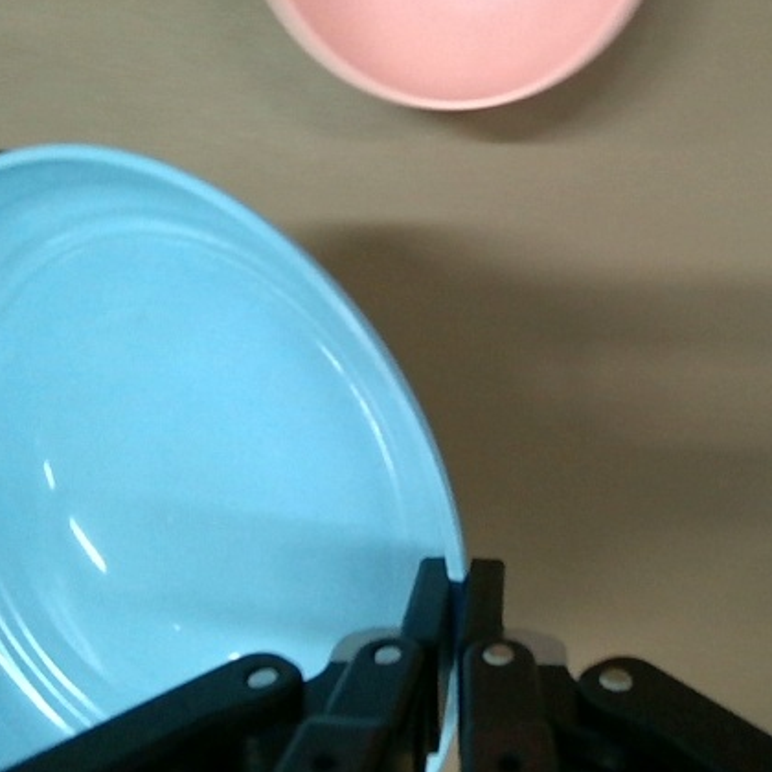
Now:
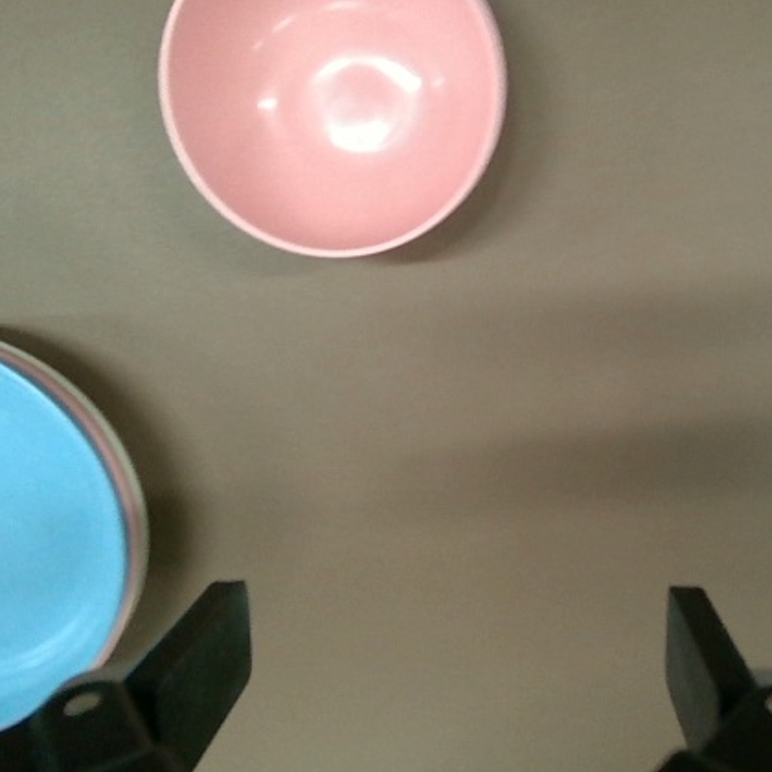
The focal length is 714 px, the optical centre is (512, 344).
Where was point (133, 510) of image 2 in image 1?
hidden
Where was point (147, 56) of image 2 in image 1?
out of view
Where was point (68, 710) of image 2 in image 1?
on the gripper
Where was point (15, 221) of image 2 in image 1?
[60, 32]
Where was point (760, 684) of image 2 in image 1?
on the gripper
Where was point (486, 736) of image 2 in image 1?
hidden
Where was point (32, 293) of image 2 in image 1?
[71, 120]
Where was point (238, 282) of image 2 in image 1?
[305, 136]
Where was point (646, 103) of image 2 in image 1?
out of view
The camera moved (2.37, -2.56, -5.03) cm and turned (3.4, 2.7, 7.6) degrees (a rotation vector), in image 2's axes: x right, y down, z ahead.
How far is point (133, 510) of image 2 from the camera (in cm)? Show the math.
In image 1: hidden, so can't triangulate
Depth ≈ 33.8 cm
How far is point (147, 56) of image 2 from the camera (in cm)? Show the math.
In image 1: out of view, so can't triangulate
Depth ≈ 32.7 cm
